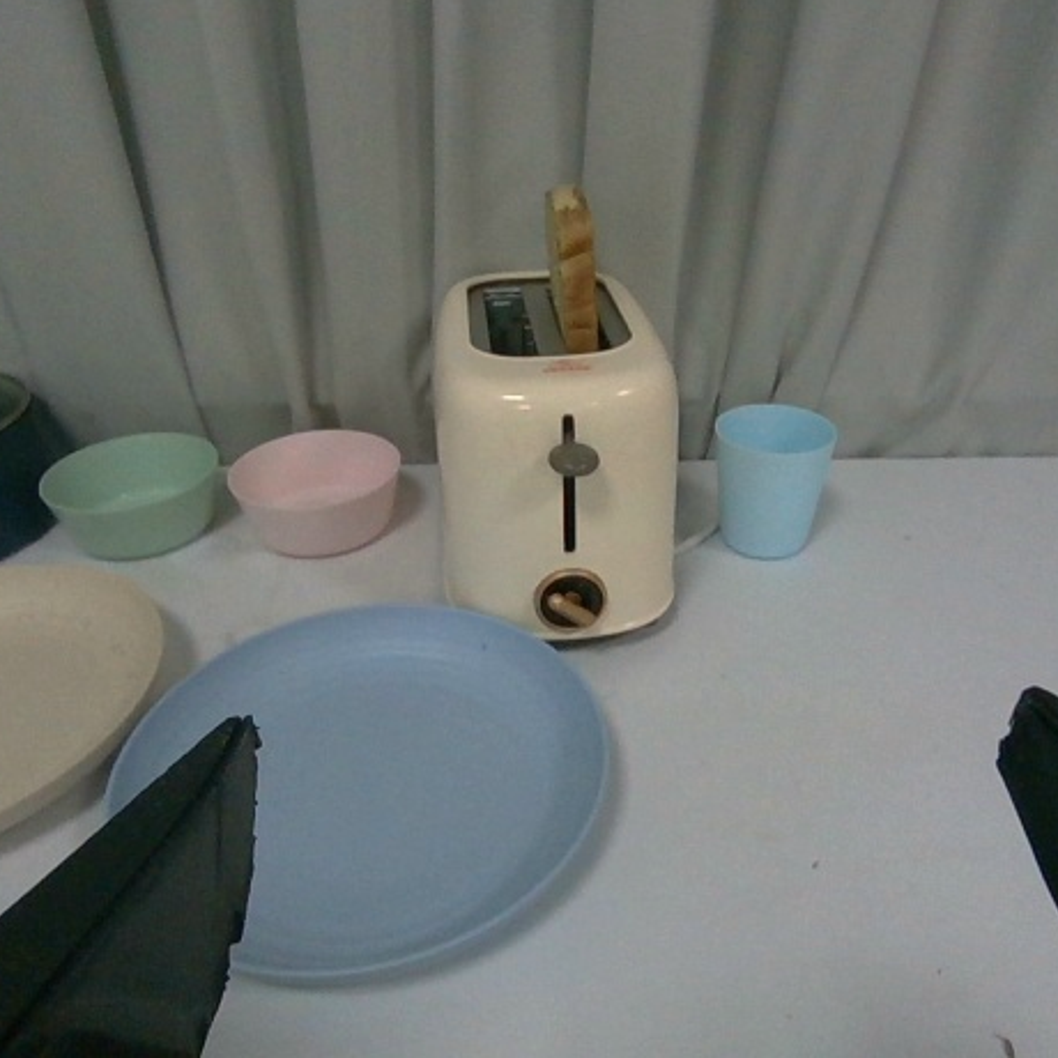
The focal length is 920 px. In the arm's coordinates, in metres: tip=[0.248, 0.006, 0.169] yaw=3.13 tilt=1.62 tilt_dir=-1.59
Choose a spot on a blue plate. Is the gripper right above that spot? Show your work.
Blue plate: pixel (433, 760)
Where the gripper would land: below the picture
Offset right in the picture ≈ -0.056 m
Offset up in the picture ≈ 0.260 m
Picture right, in the arm's axes = (cos(yaw), sin(yaw)) = (cos(3.13), sin(3.13)) = (-1.000, 0.012)
Picture up, in the arm's axes = (-sin(yaw), cos(yaw)) = (-0.012, -1.000)
Move = offset right · picture right + offset up · picture up = -0.056 · (-1.000, 0.012) + 0.260 · (-0.012, -1.000) = (0.053, -0.261) m
Target = tip + move = (0.248, 0.006) + (0.053, -0.261) = (0.301, -0.255) m
Length of the move = √(0.053² + (-0.261)²) = 0.266 m
Lined up (within 0.02 m)? 0.266 ≥ 0.02, so no
